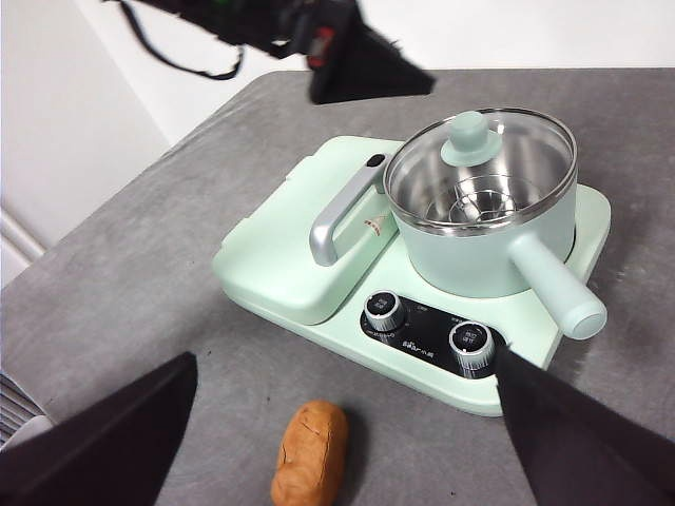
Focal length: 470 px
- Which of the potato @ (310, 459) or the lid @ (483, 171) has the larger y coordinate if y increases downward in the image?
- the potato
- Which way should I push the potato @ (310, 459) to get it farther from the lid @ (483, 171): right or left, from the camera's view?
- left
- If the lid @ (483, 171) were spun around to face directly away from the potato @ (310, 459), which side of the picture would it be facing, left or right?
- right
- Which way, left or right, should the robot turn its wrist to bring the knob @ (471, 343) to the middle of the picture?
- right
